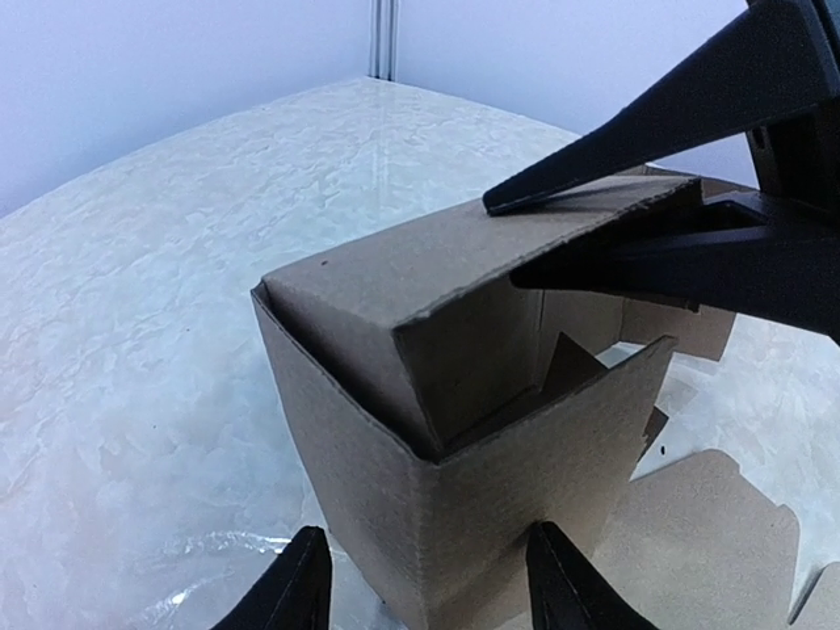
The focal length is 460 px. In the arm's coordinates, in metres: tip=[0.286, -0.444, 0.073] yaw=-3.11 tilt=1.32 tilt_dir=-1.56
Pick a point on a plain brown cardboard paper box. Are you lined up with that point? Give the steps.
Plain brown cardboard paper box: pixel (433, 479)
Where the gripper would land, going straight down: (427, 545)
Offset right in the picture ≈ -0.002 m
Offset up in the picture ≈ -0.005 m, ignoring height (the point only appears above the landing spot because of the viewpoint)
Picture right, in the arm's axes = (cos(yaw), sin(yaw)) = (cos(-3.11), sin(-3.11)) = (-1.000, -0.032)
Picture up, in the arm's axes = (-sin(yaw), cos(yaw)) = (0.032, -1.000)
Move = offset right × picture right + offset up × picture up = -0.002 × (-1.000, -0.032) + (-0.005) × (0.032, -1.000) = (0.002, 0.005) m
Target = tip + move = (0.286, -0.444) + (0.002, 0.005) = (0.288, -0.439) m
Length of the move = √(0.002² + 0.005²) = 0.005 m
Lined up (within 0.02 m)? 0.005 < 0.02, so yes
